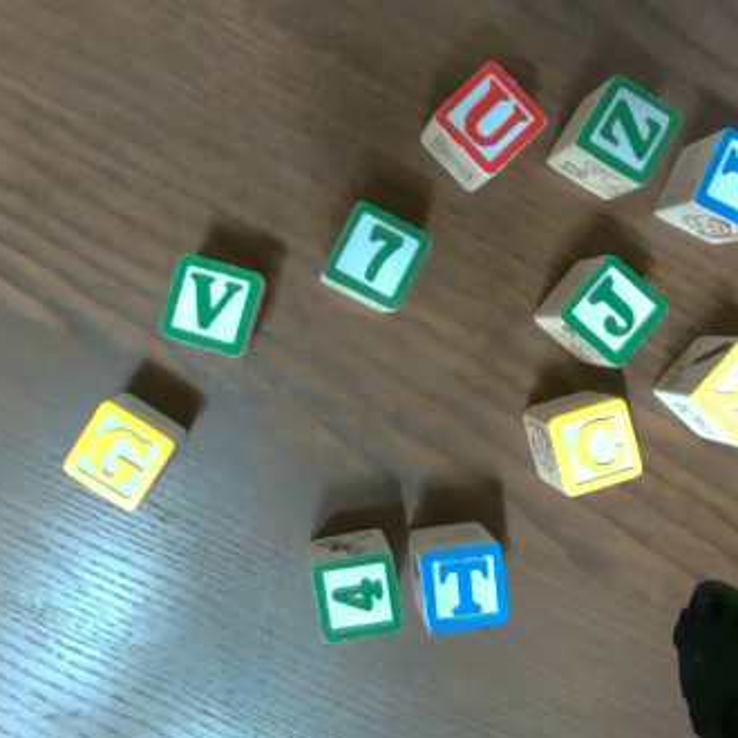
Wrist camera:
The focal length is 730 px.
If the robot pushed the B-sided cube at column 481, row 128 sideways toward the yellow cube at column 128, row 441, would it push to the left or right, as seen by the camera?
=> left
Which direction should a lid resting on the yellow cube at column 128, row 441 be shifted in the image to cover the B-sided cube at column 481, row 128 instead, right or left?
=> right
